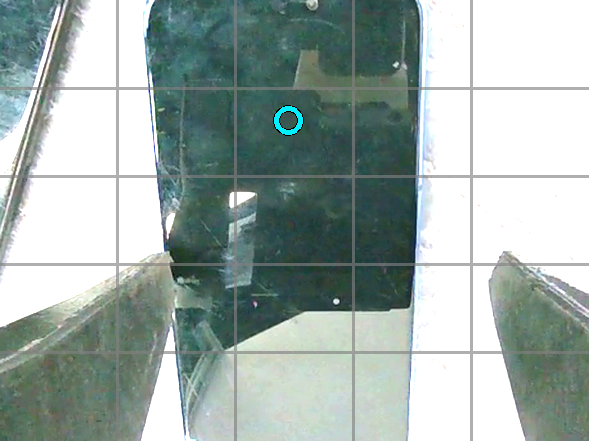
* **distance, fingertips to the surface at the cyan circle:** 39 millimeters.
